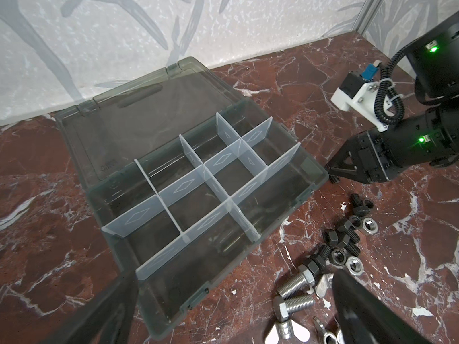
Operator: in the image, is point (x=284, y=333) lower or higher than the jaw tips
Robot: lower
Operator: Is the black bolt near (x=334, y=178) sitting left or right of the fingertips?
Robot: right
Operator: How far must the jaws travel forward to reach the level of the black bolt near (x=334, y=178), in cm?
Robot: 24.0 cm
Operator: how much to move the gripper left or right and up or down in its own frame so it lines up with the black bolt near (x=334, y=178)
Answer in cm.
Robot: right by 17.8 cm, down by 7.9 cm
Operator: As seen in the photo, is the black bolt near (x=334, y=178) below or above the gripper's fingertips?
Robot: above
